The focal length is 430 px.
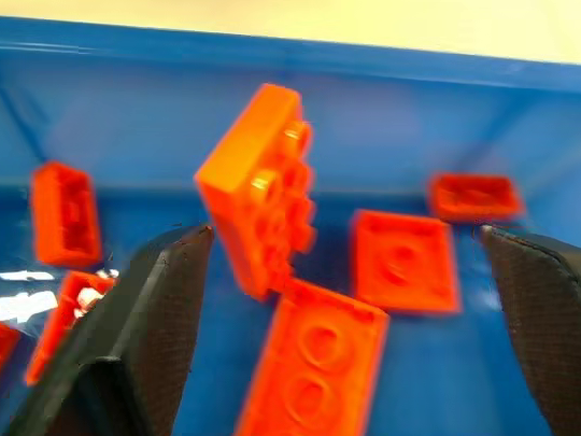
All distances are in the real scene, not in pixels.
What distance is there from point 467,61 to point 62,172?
0.439 feet

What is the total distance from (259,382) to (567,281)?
0.08 meters

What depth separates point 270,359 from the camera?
0.12 metres

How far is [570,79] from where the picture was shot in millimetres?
132

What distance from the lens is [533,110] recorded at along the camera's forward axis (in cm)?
14.1

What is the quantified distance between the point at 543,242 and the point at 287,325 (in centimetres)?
7.4

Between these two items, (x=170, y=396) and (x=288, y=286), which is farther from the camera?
(x=288, y=286)

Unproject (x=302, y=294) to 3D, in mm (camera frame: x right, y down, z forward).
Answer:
(4, 24, 135)

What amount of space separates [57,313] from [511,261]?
0.12 m

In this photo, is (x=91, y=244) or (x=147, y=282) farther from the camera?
(x=91, y=244)

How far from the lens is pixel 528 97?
0.440 ft

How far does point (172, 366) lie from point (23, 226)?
0.10 meters

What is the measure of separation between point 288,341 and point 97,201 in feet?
0.28

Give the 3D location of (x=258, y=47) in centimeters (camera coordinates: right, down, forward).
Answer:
(-0.8, -4.5, 11.0)

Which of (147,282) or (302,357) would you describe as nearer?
(147,282)

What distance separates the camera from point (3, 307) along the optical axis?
131 mm

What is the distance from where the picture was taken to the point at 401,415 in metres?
0.13

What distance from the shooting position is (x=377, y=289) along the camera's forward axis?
0.14 meters

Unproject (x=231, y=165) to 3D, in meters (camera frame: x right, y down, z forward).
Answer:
(-0.012, -0.011, 0.087)

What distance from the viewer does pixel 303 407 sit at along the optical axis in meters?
0.12

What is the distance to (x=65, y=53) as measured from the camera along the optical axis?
4.04 inches
